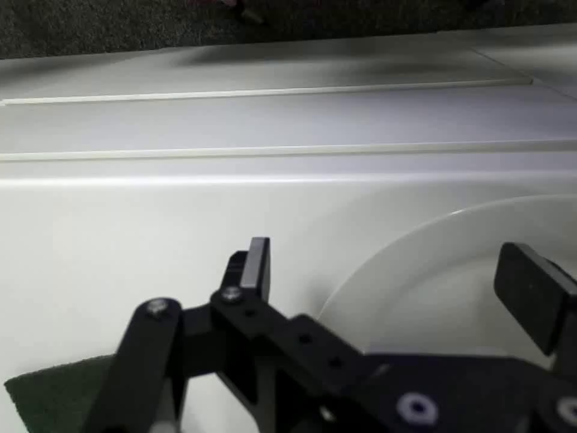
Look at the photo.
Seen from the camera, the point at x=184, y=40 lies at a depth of 102.8 cm.
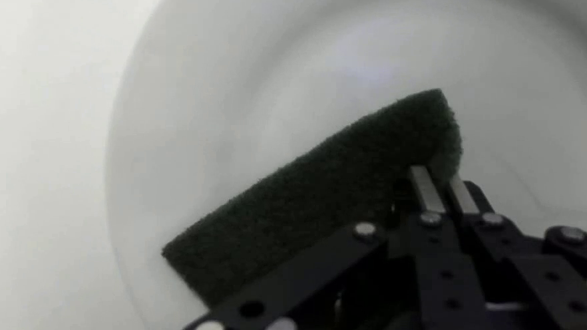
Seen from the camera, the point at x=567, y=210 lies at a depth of 18.1 cm.
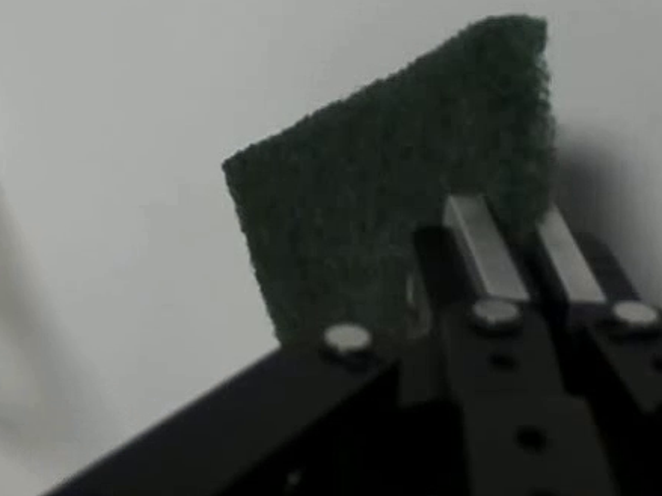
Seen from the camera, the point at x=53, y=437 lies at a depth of 45.9 cm.
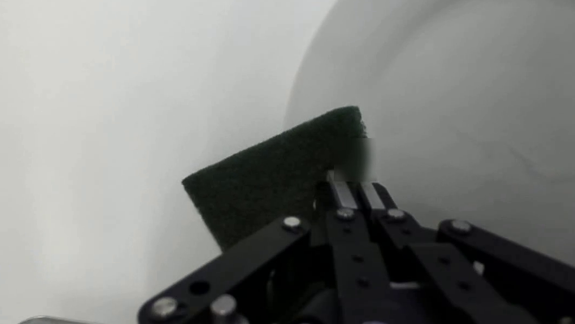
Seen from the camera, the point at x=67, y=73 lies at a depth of 20.1 cm.
